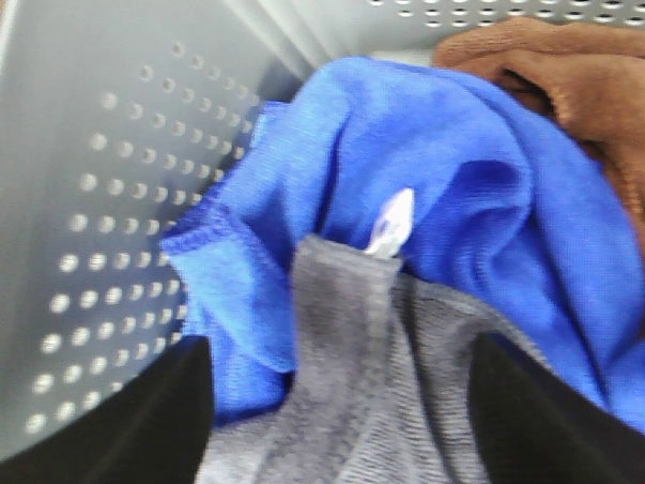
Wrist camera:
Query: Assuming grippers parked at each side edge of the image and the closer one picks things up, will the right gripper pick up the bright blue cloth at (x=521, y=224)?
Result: yes
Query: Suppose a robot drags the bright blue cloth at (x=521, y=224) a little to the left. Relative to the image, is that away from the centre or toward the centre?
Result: toward the centre
